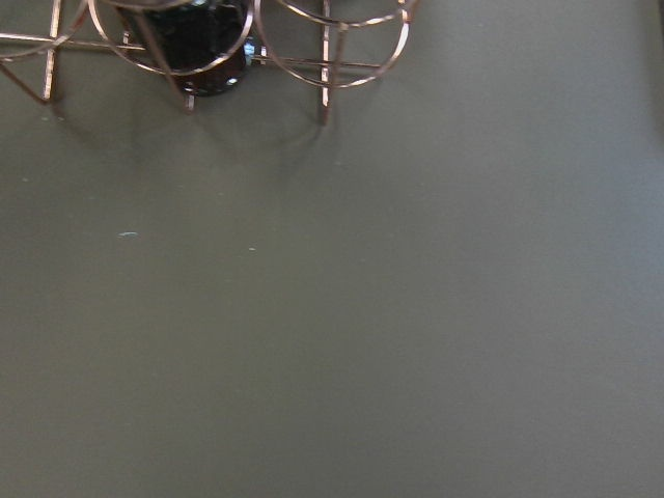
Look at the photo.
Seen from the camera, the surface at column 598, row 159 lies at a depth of 35 cm.
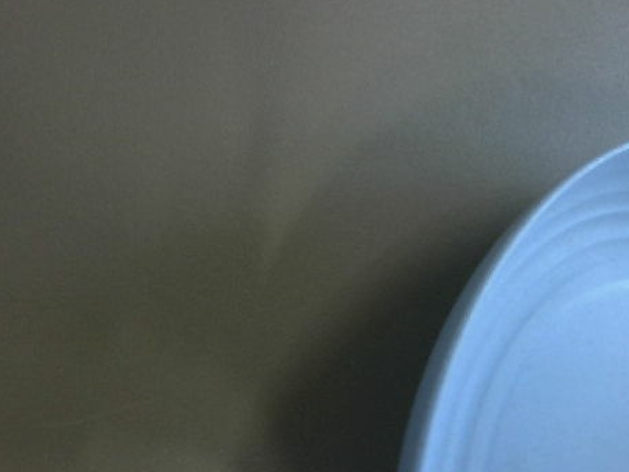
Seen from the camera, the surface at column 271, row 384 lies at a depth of 18 cm.
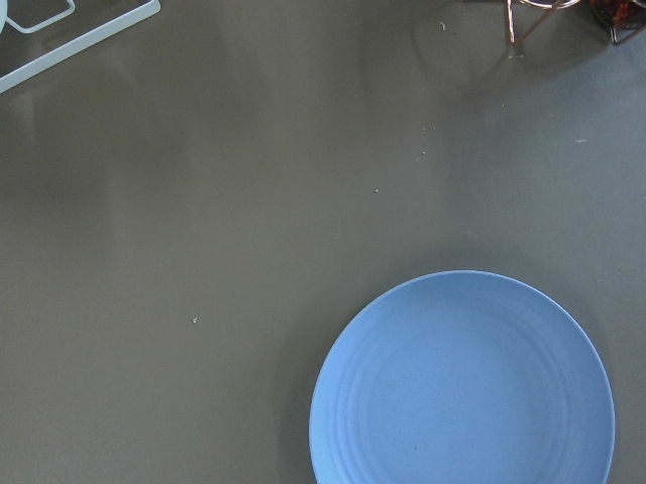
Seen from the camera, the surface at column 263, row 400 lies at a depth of 35 cm.
